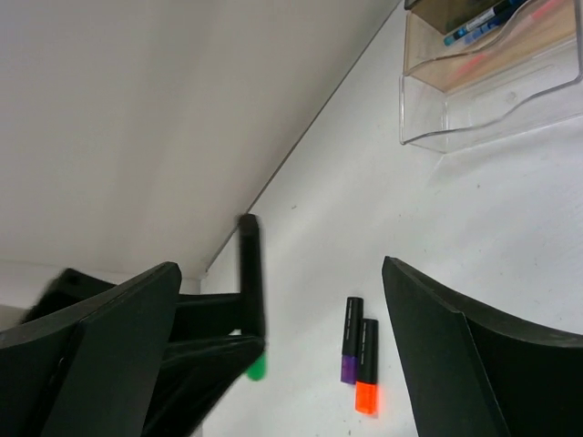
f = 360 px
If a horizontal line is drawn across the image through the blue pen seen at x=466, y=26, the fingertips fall below it.
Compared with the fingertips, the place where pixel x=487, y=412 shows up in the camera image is lower.
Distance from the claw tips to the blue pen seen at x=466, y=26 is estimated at 39 cm.
